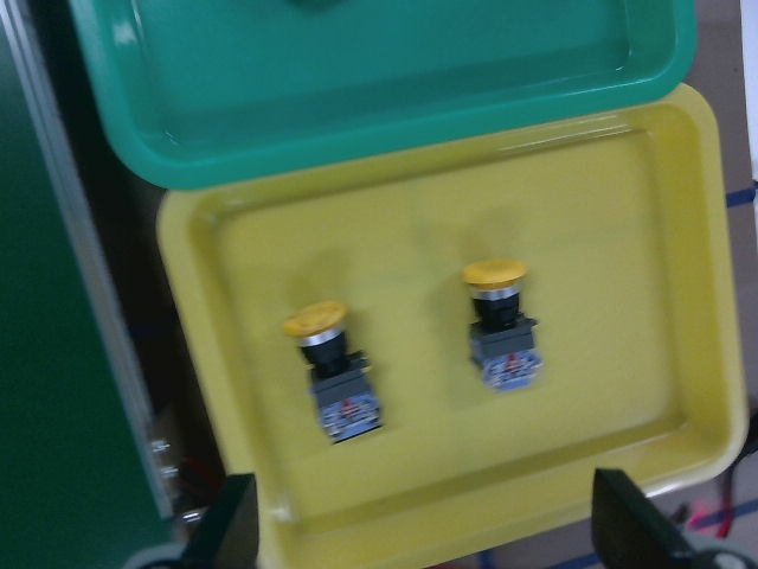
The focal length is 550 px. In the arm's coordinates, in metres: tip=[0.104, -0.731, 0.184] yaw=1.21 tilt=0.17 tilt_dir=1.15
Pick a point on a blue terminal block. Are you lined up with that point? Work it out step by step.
Blue terminal block: pixel (348, 408)
Spot straight below the gripper: (357, 359)
Gap right in the image: about -0.007 m
Gap up in the image: about -0.027 m
Image right, in the arm's axes = (cos(yaw), sin(yaw)) = (cos(1.21), sin(1.21)) = (0.353, 0.936)
Image up, in the arm's axes = (-sin(yaw), cos(yaw)) = (-0.936, 0.353)
Move = gap right * image right + gap up * image up = -0.007 * (0.353, 0.936) + (-0.027) * (-0.936, 0.353) = (0.023, -0.016) m
Target = tip + move = (0.104, -0.731) + (0.023, -0.016) = (0.127, -0.747) m
Distance to move = sqrt(0.023^2 + (-0.016)^2) = 0.028 m
Lined up (within 0.02 m)? 0.028 >= 0.02, so no
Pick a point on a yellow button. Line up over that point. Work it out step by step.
Yellow button: pixel (320, 317)
Spot straight below the gripper: (357, 359)
Gap right in the image: about -0.022 m
Gap up in the image: about 0.026 m
Image right, in the arm's axes = (cos(yaw), sin(yaw)) = (cos(1.21), sin(1.21)) = (0.353, 0.936)
Image up, in the arm's axes = (-sin(yaw), cos(yaw)) = (-0.936, 0.353)
Move = gap right * image right + gap up * image up = -0.022 * (0.353, 0.936) + 0.026 * (-0.936, 0.353) = (-0.032, -0.011) m
Target = tip + move = (0.104, -0.731) + (-0.032, -0.011) = (0.072, -0.742) m
Distance to move = sqrt((-0.032)^2 + (-0.011)^2) = 0.034 m
Lined up to begin with (within 0.02 m)? 0.034 >= 0.02, so no
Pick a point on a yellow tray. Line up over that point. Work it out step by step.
Yellow tray: pixel (606, 200)
Spot straight below the gripper: (357, 359)
Gap right in the image: about 0.161 m
Gap up in the image: about 0.090 m
Image right, in the arm's axes = (cos(yaw), sin(yaw)) = (cos(1.21), sin(1.21)) = (0.353, 0.936)
Image up, in the arm's axes = (-sin(yaw), cos(yaw)) = (-0.936, 0.353)
Move = gap right * image right + gap up * image up = 0.161 * (0.353, 0.936) + 0.090 * (-0.936, 0.353) = (-0.027, 0.182) m
Target = tip + move = (0.104, -0.731) + (-0.027, 0.182) = (0.077, -0.549) m
Distance to move = sqrt((-0.027)^2 + 0.182^2) = 0.184 m
Lined up to begin with (within 0.02 m)? 0.184 >= 0.02, so no
